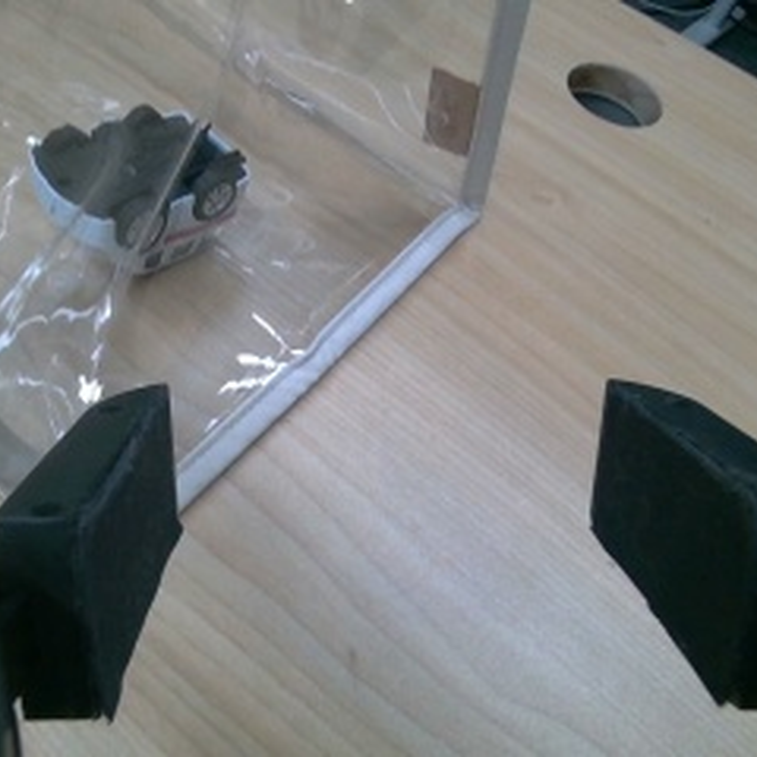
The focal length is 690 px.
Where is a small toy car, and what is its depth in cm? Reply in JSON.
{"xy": [105, 168], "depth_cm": 19.7}
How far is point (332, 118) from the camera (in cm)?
29.5
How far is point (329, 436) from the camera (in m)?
0.216
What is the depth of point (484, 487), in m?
0.215
